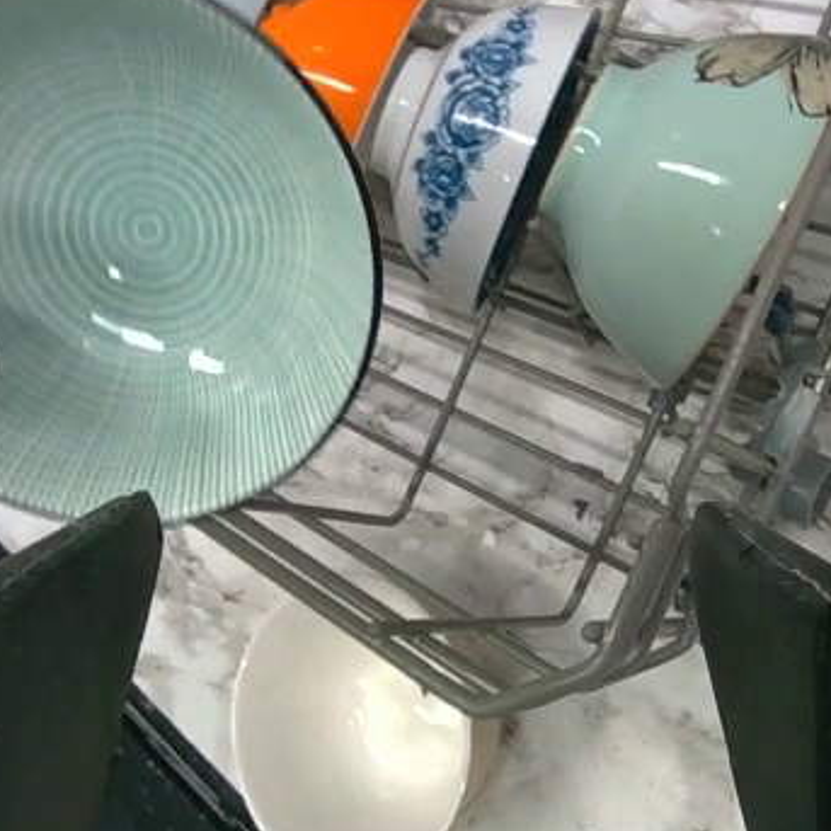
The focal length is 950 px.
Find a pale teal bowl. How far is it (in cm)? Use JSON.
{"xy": [90, 158], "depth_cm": 19.3}
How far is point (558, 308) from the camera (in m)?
0.387
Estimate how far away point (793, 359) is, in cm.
29.2
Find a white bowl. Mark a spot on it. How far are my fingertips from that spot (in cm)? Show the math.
Where the fingertips would meet: at (418, 526), depth ≈ 14.9 cm
White bowl: at (478, 110), depth ≈ 30.6 cm
Forward = object depth - fingertip depth = 30.6 - 14.9 = 15.7 cm
Right of the fingertips ≈ 1.3 cm
Down from the fingertips ≈ -11.3 cm
Straight-line distance = √(forward² + right² + down²) = √(15.7² + 1.3² + (-11.3)²) = 19.4 cm
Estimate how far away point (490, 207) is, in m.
0.306
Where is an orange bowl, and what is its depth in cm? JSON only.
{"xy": [342, 32], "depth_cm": 36.0}
